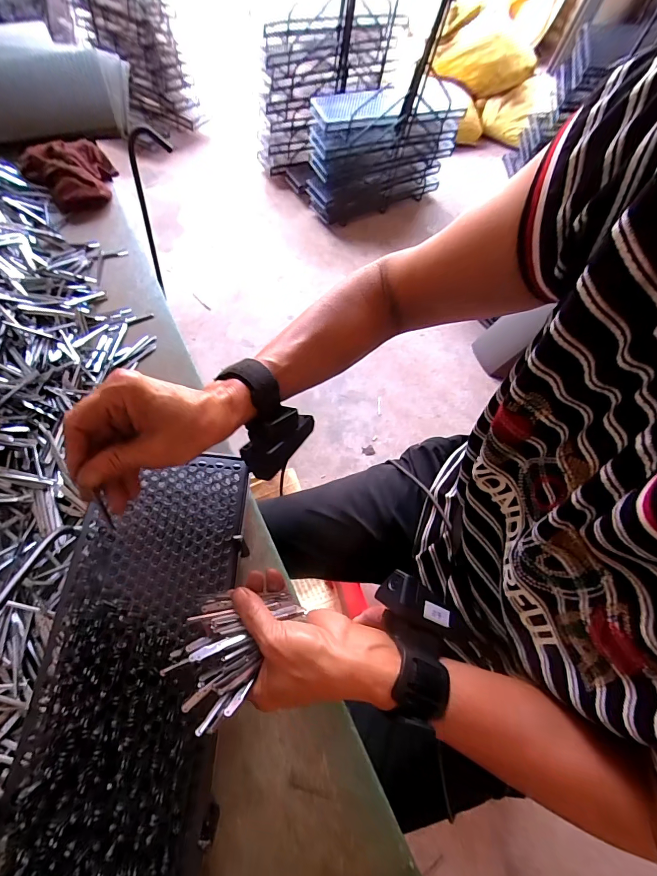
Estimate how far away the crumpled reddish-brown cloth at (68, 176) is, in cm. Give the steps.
Opposite edges: (20, 171), (118, 171)
True size ≈ 16.4 cm
Size in pixels = 118 − 20 = 98 px
Focal length ≈ 380 px
Depth = focal length × true size / size in pixels = 380 × 16.4 / 98 = 63.6 cm
